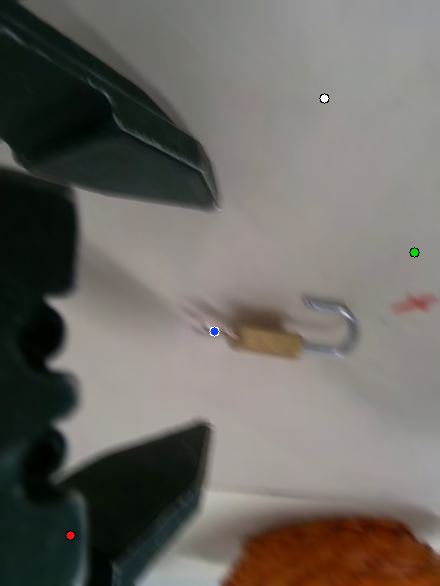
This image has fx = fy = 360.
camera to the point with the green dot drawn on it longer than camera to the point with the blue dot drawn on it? no
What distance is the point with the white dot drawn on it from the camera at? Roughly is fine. 87 millimetres
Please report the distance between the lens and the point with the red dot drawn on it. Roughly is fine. 52 millimetres
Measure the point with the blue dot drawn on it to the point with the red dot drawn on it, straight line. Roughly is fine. 97 millimetres
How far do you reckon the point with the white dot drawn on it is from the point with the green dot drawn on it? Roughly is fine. 62 millimetres
